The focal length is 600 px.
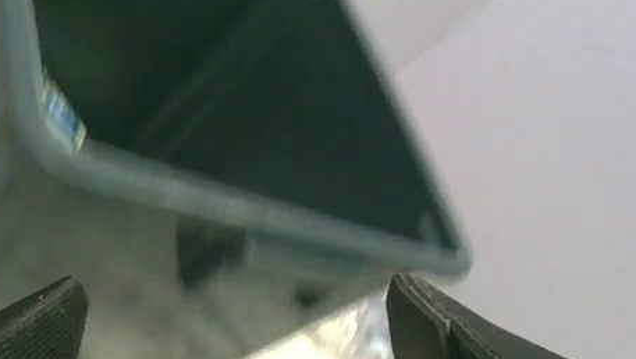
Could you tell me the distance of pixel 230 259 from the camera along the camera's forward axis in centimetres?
24.6

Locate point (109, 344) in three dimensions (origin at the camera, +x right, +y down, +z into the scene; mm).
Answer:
(-117, 93, 325)

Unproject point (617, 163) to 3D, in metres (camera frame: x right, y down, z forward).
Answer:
(0.390, -0.020, 0.828)

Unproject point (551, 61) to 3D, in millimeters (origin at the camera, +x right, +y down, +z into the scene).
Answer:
(322, -162, 878)

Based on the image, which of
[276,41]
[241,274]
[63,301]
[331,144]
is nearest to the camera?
[63,301]

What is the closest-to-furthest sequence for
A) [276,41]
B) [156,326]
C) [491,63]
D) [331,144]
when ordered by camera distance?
[156,326] → [331,144] → [276,41] → [491,63]

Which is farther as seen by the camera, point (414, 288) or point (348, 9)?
point (348, 9)

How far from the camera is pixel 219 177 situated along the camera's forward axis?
0.505 metres

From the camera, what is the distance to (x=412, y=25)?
34.84 inches

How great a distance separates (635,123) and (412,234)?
1.886 ft

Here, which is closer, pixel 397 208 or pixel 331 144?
pixel 397 208

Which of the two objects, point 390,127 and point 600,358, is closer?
point 390,127

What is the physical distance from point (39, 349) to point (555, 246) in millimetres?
850

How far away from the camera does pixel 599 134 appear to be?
0.842m

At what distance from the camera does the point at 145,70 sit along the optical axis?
54.7 cm

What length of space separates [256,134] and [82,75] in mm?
175

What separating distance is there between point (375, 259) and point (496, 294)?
2.210ft

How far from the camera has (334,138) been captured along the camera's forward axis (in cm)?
43.8

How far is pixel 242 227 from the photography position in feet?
0.764

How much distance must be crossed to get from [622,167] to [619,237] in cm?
9.1

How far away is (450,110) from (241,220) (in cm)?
77.5

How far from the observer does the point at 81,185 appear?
0.617 ft

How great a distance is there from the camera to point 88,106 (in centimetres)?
55.8
